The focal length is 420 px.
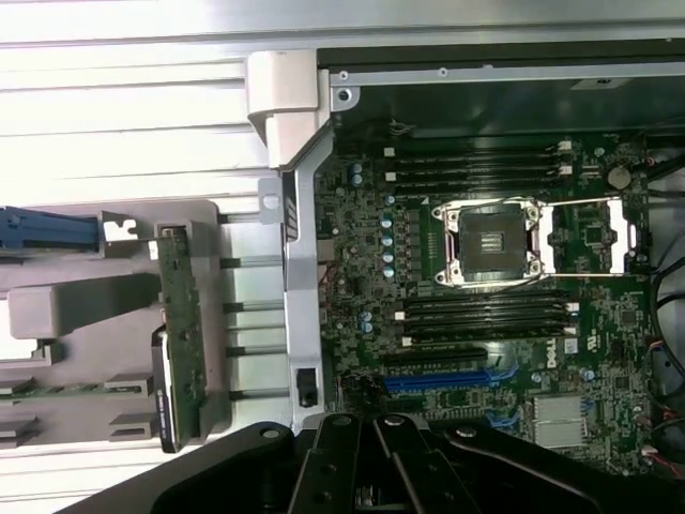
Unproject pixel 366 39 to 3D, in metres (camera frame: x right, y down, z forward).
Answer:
(0.022, -0.197, 0.371)

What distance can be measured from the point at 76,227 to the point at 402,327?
26.2 centimetres

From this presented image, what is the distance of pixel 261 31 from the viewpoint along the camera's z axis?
0.37 m

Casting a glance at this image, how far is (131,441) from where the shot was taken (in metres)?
0.38

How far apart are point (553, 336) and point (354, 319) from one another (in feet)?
0.56

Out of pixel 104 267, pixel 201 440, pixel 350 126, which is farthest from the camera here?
pixel 104 267

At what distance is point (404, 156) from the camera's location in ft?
1.16

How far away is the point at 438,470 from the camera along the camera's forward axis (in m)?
0.08

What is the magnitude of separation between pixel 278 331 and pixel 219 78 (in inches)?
9.09

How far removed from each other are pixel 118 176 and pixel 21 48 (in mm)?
138

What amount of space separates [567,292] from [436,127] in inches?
7.15

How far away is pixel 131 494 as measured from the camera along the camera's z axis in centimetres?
7.6

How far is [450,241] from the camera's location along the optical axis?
14.09 inches

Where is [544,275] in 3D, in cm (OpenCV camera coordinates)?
(17.5, 1.2, 36.1)

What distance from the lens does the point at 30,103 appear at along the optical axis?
0.37 m

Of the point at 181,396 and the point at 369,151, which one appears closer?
the point at 181,396

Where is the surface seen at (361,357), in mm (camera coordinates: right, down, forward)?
(17, 82, 363)

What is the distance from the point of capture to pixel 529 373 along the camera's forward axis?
0.37m

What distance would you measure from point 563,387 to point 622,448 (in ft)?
0.26

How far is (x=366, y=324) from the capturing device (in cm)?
35.4

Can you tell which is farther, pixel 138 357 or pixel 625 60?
pixel 138 357

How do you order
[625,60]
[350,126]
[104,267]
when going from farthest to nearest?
1. [104,267]
2. [350,126]
3. [625,60]
